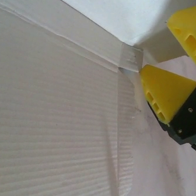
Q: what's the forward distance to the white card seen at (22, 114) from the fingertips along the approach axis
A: 4.0 centimetres
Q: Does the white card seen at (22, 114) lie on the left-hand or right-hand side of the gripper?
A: Left
